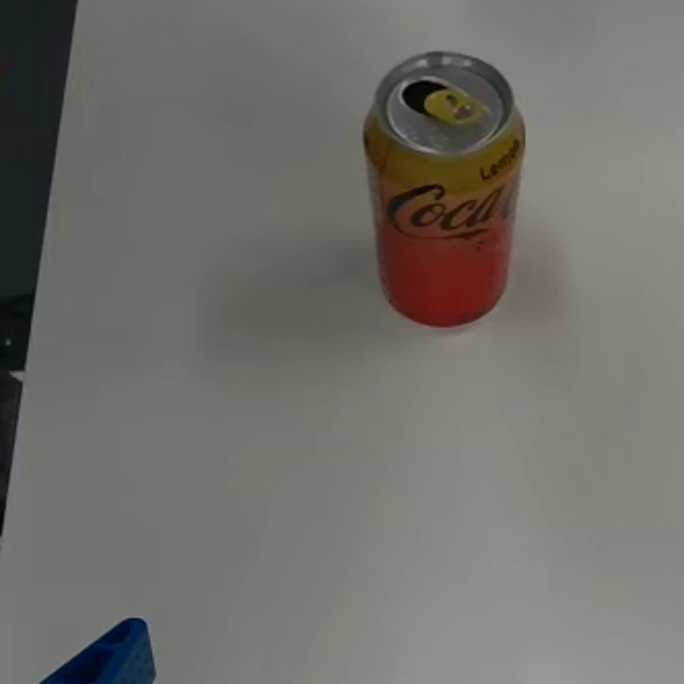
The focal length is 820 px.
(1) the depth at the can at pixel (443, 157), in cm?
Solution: About 30.0 centimeters.
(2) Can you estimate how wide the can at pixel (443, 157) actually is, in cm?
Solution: Maybe 5.9 centimeters.
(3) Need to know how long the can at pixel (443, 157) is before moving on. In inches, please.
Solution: I'd guess 5.0 inches.
